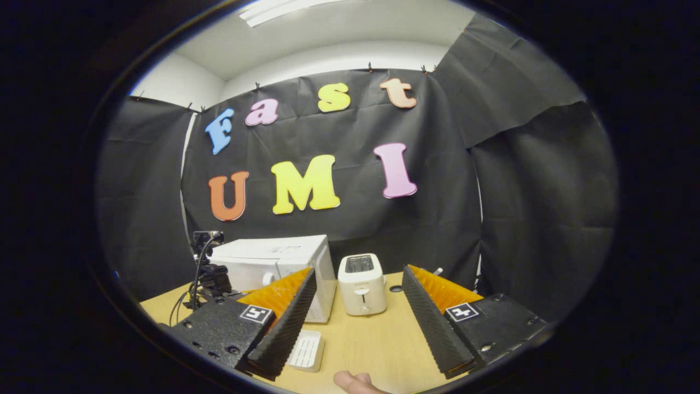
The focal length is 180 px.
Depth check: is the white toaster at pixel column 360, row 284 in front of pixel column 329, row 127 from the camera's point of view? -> Yes
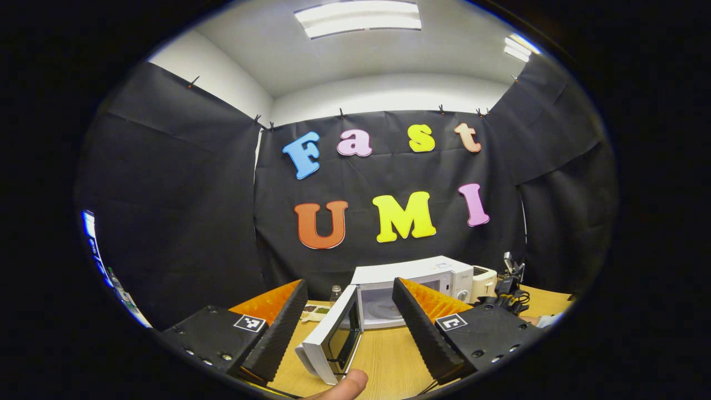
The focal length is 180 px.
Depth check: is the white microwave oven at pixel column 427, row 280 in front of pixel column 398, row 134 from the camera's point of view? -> Yes
